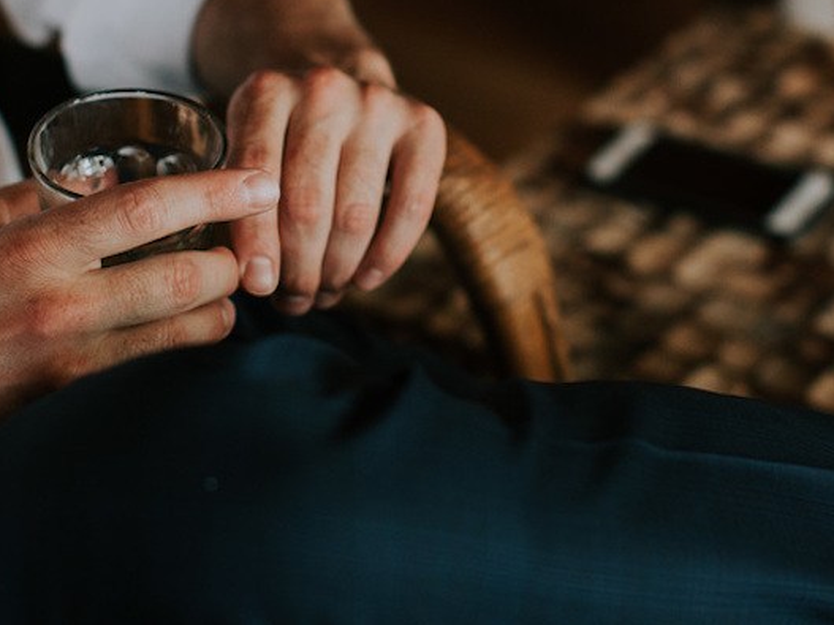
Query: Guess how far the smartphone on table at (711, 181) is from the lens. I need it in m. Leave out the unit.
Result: 1.271
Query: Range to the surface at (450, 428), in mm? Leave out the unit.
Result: 908
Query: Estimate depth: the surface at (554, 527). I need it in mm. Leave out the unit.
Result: 893
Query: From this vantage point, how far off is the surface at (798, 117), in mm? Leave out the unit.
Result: 1339
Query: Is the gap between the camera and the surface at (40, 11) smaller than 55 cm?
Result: no
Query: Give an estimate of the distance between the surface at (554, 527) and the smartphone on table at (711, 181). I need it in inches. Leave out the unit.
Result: 15.8
